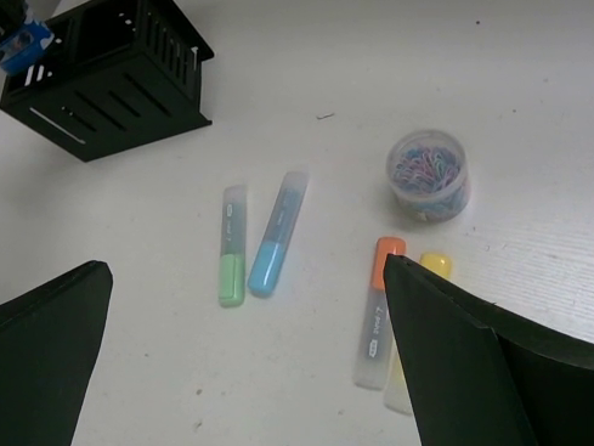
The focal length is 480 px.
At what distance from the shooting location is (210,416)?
0.409 metres

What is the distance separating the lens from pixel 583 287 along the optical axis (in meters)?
0.347

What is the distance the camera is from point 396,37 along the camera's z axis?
48.4cm

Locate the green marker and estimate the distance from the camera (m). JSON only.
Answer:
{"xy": [232, 264], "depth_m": 0.441}

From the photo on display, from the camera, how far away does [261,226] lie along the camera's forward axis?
459 mm

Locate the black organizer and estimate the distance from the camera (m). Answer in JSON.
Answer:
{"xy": [114, 94], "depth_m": 0.474}

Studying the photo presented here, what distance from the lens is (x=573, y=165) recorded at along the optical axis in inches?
14.89

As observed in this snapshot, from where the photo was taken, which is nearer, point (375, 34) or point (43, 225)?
point (375, 34)

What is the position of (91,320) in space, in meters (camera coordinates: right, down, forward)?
(-0.057, 0.027, 0.129)

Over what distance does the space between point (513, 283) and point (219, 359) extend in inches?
9.75

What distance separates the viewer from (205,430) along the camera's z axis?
40.6cm

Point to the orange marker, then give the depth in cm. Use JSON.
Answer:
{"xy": [377, 312], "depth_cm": 38.0}

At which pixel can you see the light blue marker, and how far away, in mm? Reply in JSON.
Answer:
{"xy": [277, 233], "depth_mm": 436}

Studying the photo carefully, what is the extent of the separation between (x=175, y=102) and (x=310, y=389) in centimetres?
31.0

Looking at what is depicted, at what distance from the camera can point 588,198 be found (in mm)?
367

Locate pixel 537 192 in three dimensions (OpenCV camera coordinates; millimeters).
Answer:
(185, -24, 381)

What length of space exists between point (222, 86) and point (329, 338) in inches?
12.35

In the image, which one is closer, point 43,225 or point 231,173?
point 231,173

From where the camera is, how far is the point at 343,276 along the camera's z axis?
16.24 inches

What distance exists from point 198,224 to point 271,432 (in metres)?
0.210

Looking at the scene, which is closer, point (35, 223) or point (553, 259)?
point (553, 259)
